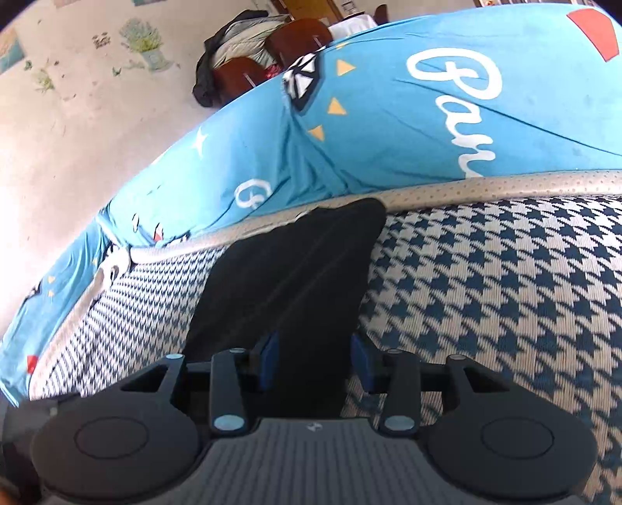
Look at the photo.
Of the point at x=413, y=132 and the point at x=207, y=86, the more distant from the viewpoint is the point at x=207, y=86.
Of the point at x=85, y=329 and the point at x=331, y=226, the more distant from the viewpoint is the point at x=85, y=329.
Of the point at x=446, y=251 and the point at x=457, y=386, the more distant from the viewpoint is the point at x=446, y=251.
From the lens, the point at x=427, y=235 is about 22.2 centimeters away.
Taking depth into account, the point at x=427, y=235 and the point at x=331, y=226 are 8.1 centimeters apart.
The Euclidean distance from the point at x=457, y=386 to the point at x=413, y=132 measures 24.4 centimeters.
From the point at x=446, y=251 to the point at x=85, y=329 it is 71.2 centimeters.
